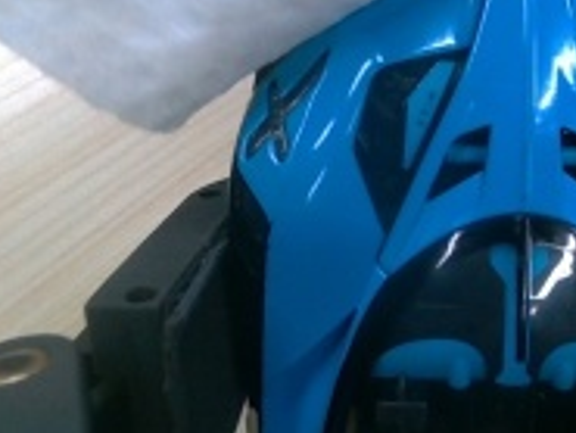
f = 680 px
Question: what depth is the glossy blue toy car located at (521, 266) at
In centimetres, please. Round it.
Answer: It's roughly 7 cm from the lens.

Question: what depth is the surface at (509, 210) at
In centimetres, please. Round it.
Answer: It's roughly 7 cm from the lens.

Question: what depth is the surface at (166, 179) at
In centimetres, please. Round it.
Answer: It's roughly 23 cm from the lens.

